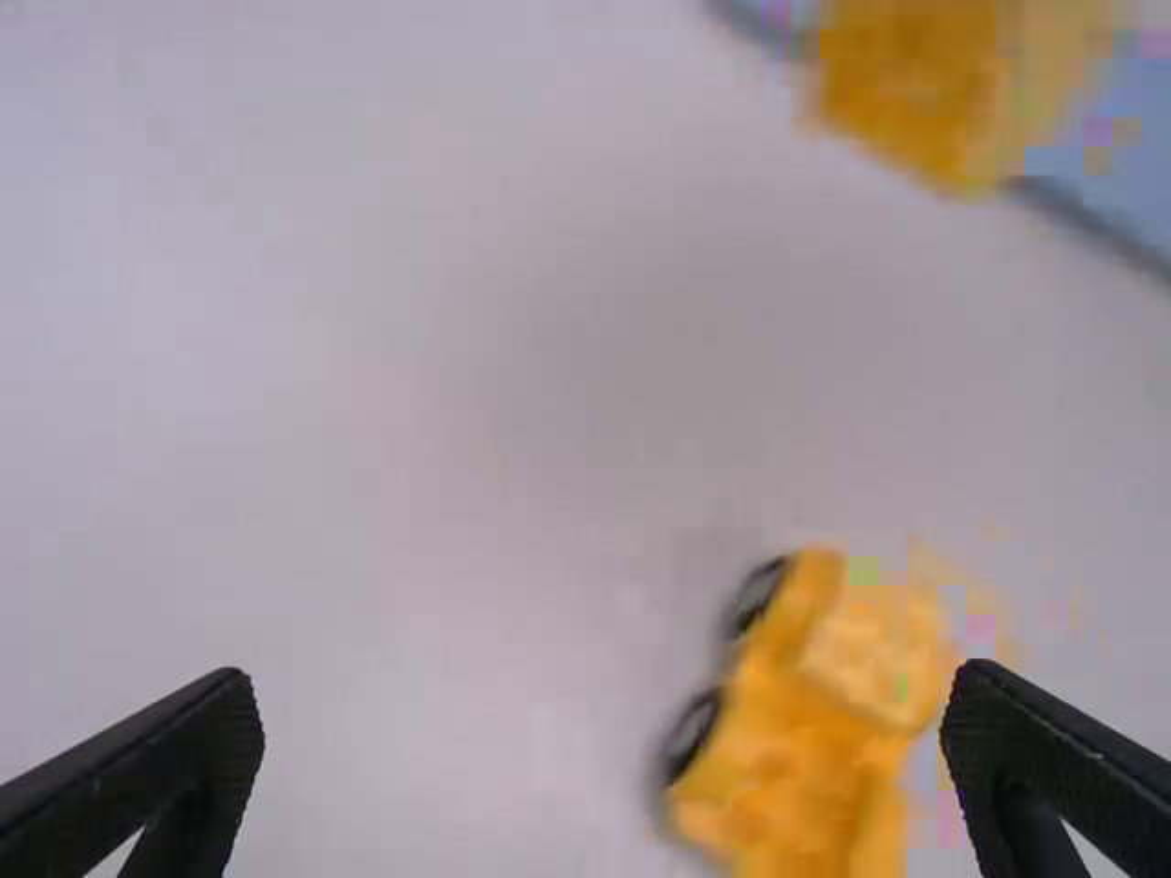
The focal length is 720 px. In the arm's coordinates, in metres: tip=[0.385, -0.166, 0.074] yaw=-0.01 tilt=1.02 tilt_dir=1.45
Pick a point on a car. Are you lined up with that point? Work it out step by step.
Car: at (782, 760)
Spot straight below the gripper: (529, 795)
Offset right in the picture ≈ 0.064 m
Offset up in the picture ≈ 0.007 m
Picture right, in the arm's axes = (cos(yaw), sin(yaw)) = (cos(-0.01), sin(-0.01)) = (1.000, -0.010)
Picture up, in the arm's axes = (-sin(yaw), cos(yaw)) = (0.010, 1.000)
Move = offset right × picture right + offset up × picture up = 0.064 × (1.000, -0.010) + 0.007 × (0.010, 1.000) = (0.064, 0.006) m
Goal = tip + move = (0.385, -0.166) + (0.064, 0.006) = (0.449, -0.160) m
Length of the move = √(0.064² + 0.006²) = 0.064 m
Lined up (within 0.02 m)? 0.064 ≥ 0.02, so no
